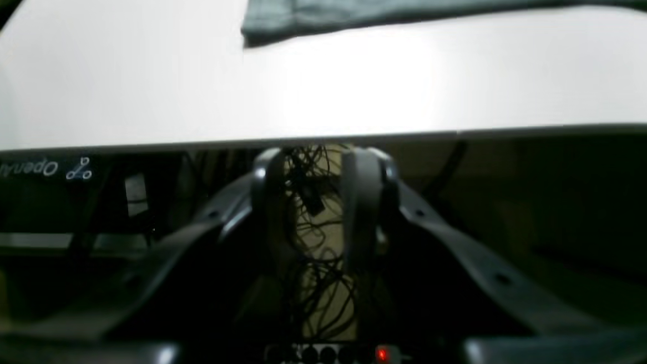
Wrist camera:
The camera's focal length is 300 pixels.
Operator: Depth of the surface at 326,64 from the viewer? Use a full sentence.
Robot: From where the picture was taken, the surface at 326,64 is about 17.2 cm away.
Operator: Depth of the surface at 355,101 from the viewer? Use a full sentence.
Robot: From where the picture was taken, the surface at 355,101 is about 15.7 cm away.
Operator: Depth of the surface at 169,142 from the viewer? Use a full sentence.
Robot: From where the picture was taken, the surface at 169,142 is about 16.4 cm away.
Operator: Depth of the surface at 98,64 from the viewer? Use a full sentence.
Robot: From where the picture was taken, the surface at 98,64 is about 20.3 cm away.
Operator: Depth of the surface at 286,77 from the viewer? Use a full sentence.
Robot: From where the picture was taken, the surface at 286,77 is about 17.2 cm away.
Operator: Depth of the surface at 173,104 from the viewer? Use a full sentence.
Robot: From where the picture was taken, the surface at 173,104 is about 17.6 cm away.
